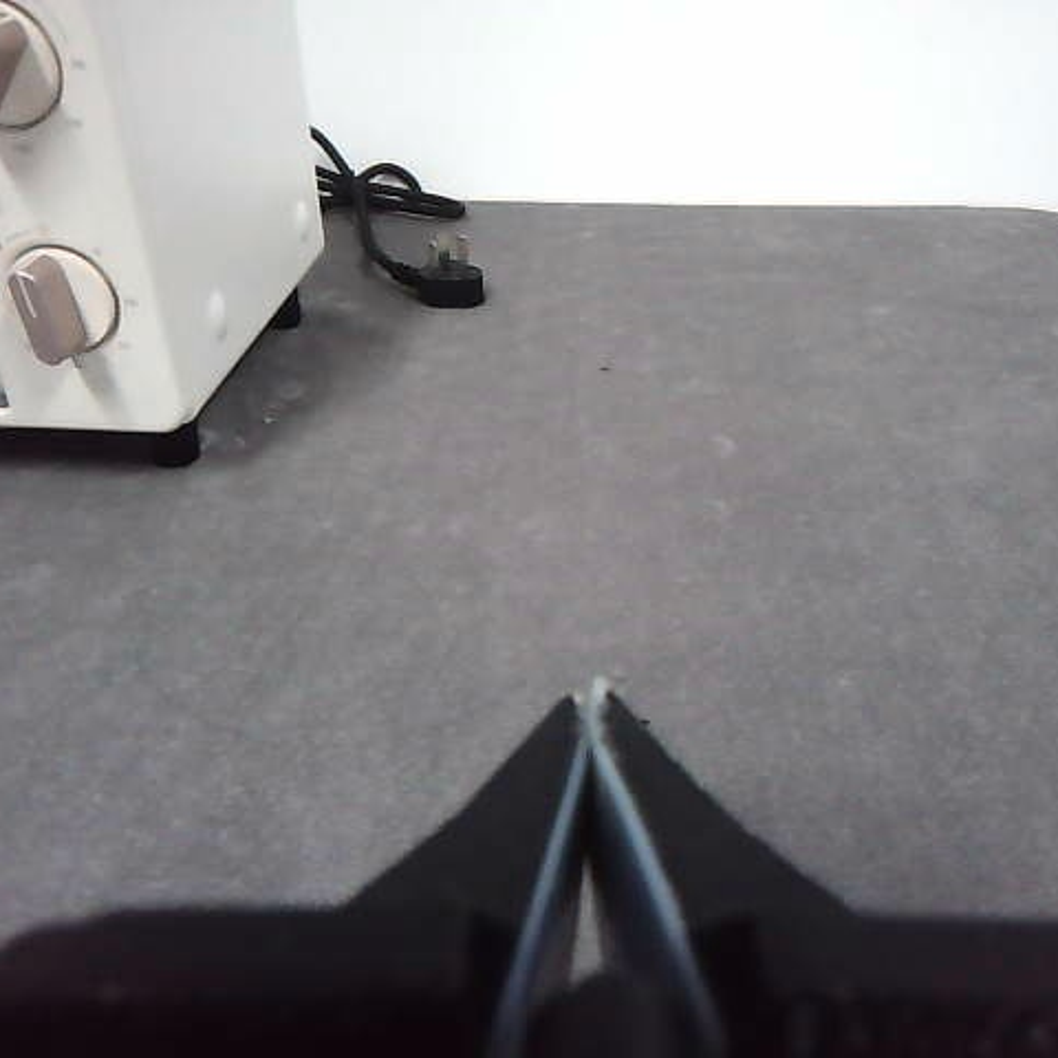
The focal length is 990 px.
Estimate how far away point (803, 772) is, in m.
0.278
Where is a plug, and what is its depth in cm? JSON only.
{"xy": [450, 281], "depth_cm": 54.7}
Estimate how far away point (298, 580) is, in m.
0.341
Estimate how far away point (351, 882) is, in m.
0.243
